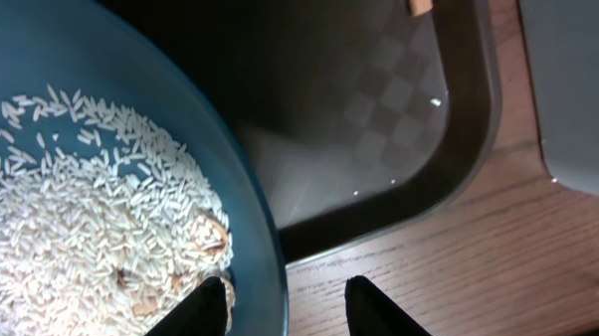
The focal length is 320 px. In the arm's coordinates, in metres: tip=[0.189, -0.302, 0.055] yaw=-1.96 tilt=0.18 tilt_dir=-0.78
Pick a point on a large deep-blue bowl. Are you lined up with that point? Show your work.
Large deep-blue bowl: pixel (58, 43)
Going straight down, the gripper lands at: (276, 259)
Gap right in the image ≈ -0.075 m
Gap up in the image ≈ 0.072 m
Image right, in the arm's axes = (cos(yaw), sin(yaw)) = (cos(-1.96), sin(-1.96)) = (-0.379, -0.925)
Image up, in the arm's axes = (-sin(yaw), cos(yaw)) = (0.925, -0.379)
Move = gap right · image right + gap up · image up = -0.075 · (-0.379, -0.925) + 0.072 · (0.925, -0.379) = (0.095, 0.042) m
Target = tip + move = (0.189, -0.302) + (0.095, 0.042) = (0.284, -0.260) m
Length of the move = √(0.095² + 0.042²) = 0.104 m
Lined up (within 0.02 m)? 0.104 ≥ 0.02, so no
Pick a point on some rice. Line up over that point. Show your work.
Rice: pixel (106, 242)
Going straight down, the gripper lands at: (276, 259)
Gap right in the image ≈ -0.068 m
Gap up in the image ≈ -0.004 m
Image right, in the arm's axes = (cos(yaw), sin(yaw)) = (cos(-1.96), sin(-1.96)) = (-0.379, -0.925)
Image up, in the arm's axes = (-sin(yaw), cos(yaw)) = (0.925, -0.379)
Move = gap right · image right + gap up · image up = -0.068 · (-0.379, -0.925) + (-0.004) · (0.925, -0.379) = (0.022, 0.064) m
Target = tip + move = (0.189, -0.302) + (0.022, 0.064) = (0.211, -0.238) m
Length of the move = √(0.022² + 0.064²) = 0.068 m
Already lined up (within 0.02 m)? 0.068 ≥ 0.02, so no
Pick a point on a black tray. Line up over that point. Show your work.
Black tray: pixel (350, 85)
Going straight down, the gripper lands at: (276, 259)
Gap right in the image ≈ 0.033 m
Gap up in the image ≈ 0.058 m
Image right, in the arm's axes = (cos(yaw), sin(yaw)) = (cos(-1.96), sin(-1.96)) = (-0.379, -0.925)
Image up, in the arm's axes = (-sin(yaw), cos(yaw)) = (0.925, -0.379)
Move = gap right · image right + gap up · image up = 0.033 · (-0.379, -0.925) + 0.058 · (0.925, -0.379) = (0.041, -0.053) m
Target = tip + move = (0.189, -0.302) + (0.041, -0.053) = (0.230, -0.355) m
Length of the move = √(0.041² + (-0.053)²) = 0.067 m
Already lined up (within 0.02 m)? 0.067 ≥ 0.02, so no
